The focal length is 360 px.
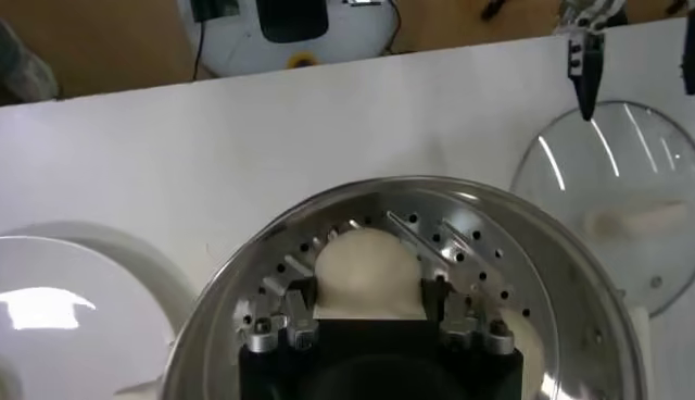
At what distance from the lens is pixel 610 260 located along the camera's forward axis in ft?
1.481

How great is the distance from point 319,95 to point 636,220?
388mm

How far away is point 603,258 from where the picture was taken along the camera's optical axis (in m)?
0.450

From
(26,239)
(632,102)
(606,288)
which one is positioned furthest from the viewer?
(632,102)

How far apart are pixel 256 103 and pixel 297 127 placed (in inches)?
2.06

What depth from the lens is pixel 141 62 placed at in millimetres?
971

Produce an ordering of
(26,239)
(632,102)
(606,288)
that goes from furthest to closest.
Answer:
(632,102)
(26,239)
(606,288)

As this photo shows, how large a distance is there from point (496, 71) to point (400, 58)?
0.124m

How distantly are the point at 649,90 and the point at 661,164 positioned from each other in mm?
97

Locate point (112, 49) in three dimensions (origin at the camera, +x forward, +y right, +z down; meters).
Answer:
(0.960, -0.652, -0.414)

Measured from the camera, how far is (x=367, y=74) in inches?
16.57

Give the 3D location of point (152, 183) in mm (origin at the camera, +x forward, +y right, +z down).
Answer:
(392, -220, -20)

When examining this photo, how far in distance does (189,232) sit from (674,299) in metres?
0.614

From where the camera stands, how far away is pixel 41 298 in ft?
1.241

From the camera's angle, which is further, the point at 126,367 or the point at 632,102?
the point at 632,102

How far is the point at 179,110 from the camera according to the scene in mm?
394

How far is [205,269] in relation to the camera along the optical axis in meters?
0.399

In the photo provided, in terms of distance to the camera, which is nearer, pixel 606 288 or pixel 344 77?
pixel 606 288

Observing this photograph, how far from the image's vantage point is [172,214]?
395 mm

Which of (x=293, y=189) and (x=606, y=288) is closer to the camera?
(x=606, y=288)

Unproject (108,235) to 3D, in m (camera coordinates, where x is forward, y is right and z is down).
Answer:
(0.387, -0.268, 0.037)

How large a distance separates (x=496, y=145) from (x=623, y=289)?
248mm

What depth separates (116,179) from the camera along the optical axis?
388 millimetres
